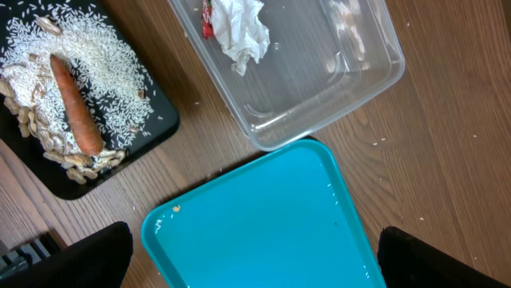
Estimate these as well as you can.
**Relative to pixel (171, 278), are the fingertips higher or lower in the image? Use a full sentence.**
In the image, the fingertips appear higher than pixel (171, 278).

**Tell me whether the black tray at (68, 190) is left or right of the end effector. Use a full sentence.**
Relative to the gripper, the black tray at (68, 190) is on the left.

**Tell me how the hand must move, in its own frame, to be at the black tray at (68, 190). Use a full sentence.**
It's 24.8 centimeters to the left, 13.0 centimeters down and 20.5 centimeters forward.

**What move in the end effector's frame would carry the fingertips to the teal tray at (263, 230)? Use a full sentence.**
Go 1.1 centimeters to the right, 22.3 centimeters down and 23.0 centimeters forward.

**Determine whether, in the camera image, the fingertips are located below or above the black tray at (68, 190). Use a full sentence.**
The fingertips appear below the black tray at (68, 190) in the camera image.

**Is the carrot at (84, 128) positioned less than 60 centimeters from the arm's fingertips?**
Yes

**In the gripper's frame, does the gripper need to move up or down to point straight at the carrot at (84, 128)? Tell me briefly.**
It's down in the gripper's frame.

